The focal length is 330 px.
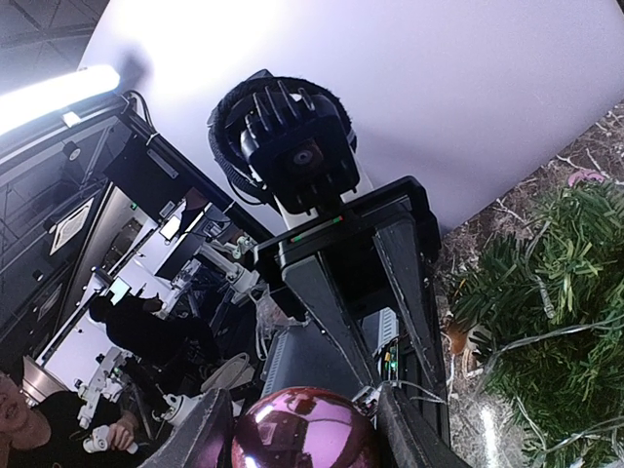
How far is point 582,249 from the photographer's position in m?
0.11

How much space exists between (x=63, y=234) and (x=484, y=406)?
5.19 metres

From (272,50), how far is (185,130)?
0.27 meters

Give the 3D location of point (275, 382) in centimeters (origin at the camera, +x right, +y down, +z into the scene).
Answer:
(-6.9, 37.0, 78.0)

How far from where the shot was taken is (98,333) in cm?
283.3

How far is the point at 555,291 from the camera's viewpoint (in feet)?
0.41

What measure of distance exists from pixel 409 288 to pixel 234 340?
10.347 ft

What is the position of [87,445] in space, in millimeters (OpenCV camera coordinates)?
(-564, 549, 625)

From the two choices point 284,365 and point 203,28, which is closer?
point 203,28

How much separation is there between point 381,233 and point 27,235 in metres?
4.93

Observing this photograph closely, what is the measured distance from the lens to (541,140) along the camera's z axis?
0.55 m

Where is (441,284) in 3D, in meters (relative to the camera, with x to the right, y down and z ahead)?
(0.257, 0.092, 0.583)

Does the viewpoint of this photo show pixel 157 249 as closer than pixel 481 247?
No

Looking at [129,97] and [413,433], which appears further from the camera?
[129,97]

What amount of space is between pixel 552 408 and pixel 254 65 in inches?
26.68

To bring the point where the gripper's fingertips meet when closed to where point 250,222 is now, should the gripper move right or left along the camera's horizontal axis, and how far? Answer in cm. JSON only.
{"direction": "left", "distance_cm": 12.9}

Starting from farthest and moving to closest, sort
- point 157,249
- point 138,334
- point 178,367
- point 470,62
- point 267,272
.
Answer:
point 157,249 → point 178,367 → point 138,334 → point 470,62 → point 267,272

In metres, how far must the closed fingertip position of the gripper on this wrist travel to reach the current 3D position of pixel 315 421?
0.01

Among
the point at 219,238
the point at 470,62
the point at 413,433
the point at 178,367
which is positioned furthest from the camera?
the point at 178,367

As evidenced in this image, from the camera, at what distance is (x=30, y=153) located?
42.8 centimetres

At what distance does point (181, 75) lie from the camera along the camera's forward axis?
24.99 inches

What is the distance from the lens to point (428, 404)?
0.42m

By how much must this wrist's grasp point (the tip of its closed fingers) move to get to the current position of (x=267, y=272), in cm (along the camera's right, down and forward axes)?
(-2.0, -3.1, 9.3)

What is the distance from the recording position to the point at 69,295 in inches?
184.69

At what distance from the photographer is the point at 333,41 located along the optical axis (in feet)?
1.80

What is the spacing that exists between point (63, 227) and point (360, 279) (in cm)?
508.8

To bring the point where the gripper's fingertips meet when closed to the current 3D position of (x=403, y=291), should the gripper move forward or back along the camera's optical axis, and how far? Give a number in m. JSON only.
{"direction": "forward", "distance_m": 0.045}
